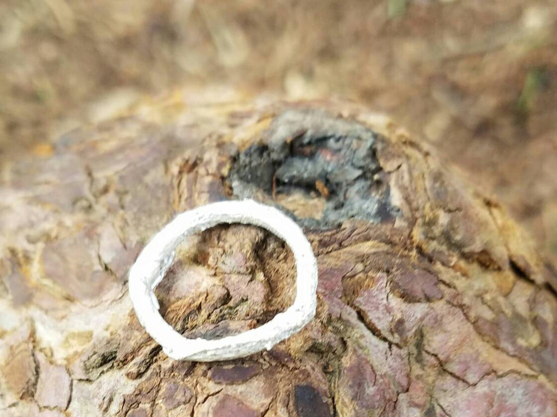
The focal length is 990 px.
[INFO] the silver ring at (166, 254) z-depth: 4.5 inches
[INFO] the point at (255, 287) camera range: 4.5 inches
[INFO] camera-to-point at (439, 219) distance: 5.0 inches
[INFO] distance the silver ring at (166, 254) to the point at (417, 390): 1.3 inches
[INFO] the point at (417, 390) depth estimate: 4.6 inches
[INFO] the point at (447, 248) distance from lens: 5.0 inches
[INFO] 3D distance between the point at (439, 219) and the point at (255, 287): 1.1 inches
